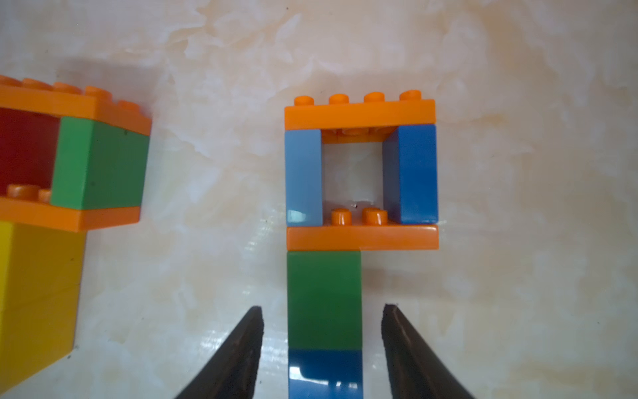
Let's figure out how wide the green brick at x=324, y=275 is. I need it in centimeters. About 3.1 cm
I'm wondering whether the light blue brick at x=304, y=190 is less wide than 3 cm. Yes
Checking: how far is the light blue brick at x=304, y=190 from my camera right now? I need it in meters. About 0.096 m
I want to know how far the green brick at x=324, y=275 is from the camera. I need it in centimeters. About 9.4 cm
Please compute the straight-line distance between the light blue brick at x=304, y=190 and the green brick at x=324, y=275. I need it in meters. About 0.034 m
